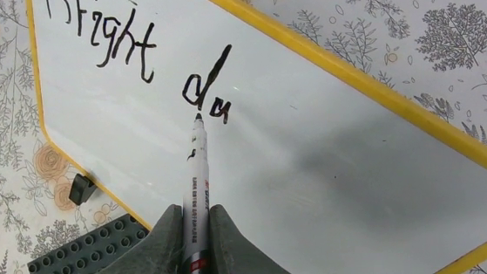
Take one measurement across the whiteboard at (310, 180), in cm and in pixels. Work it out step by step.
Physical size ~ 29.5 cm
Edges: (29, 18), (462, 269)
Size in the image = sqrt((462 - 29)**2 + (269 - 18)**2) = 500 px
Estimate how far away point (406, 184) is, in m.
0.161
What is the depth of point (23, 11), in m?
0.418
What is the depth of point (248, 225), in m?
0.239
